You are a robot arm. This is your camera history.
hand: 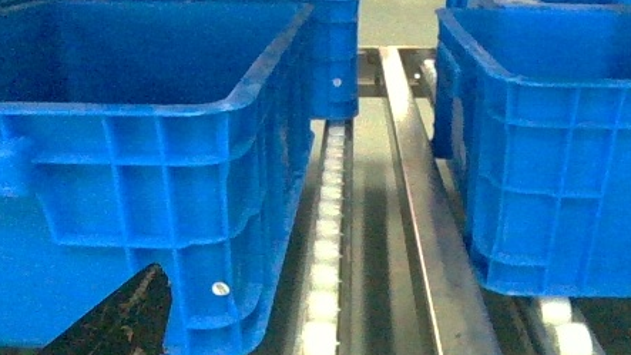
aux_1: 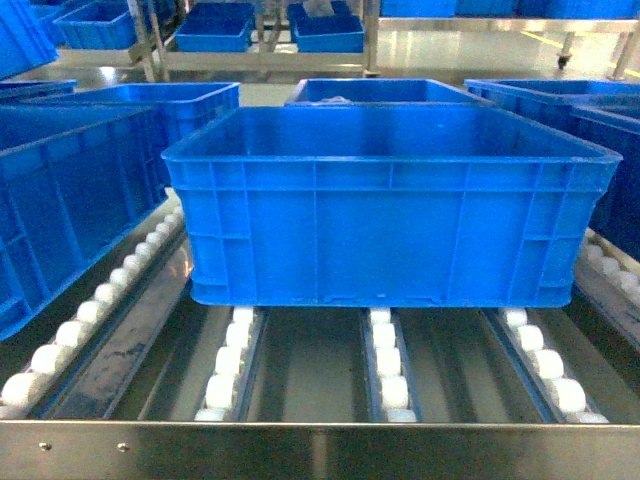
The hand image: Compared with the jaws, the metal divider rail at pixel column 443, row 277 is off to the right.
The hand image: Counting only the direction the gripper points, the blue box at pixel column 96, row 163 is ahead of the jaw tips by 7 inches.
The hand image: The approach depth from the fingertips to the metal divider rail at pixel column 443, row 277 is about 9 inches.
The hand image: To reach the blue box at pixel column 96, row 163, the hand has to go left.
